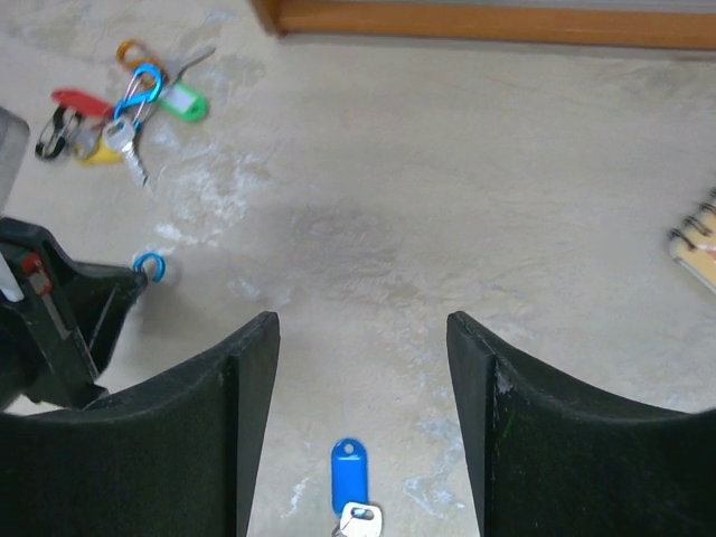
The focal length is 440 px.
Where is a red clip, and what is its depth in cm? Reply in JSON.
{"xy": [71, 97], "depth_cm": 32.5}
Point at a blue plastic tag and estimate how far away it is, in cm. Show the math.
Location: (349, 455)
Edges: (349, 439), (349, 501)
Apparent span = 501 − 439 = 62 px
Real span ≈ 3.7 cm
Depth = focal length × real span ÷ apparent span = 440 × 3.7 ÷ 62 = 26.3 cm
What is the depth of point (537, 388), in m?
0.082
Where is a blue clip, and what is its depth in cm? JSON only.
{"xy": [132, 100], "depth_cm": 31.9}
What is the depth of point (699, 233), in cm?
25.8
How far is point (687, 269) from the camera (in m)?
0.263
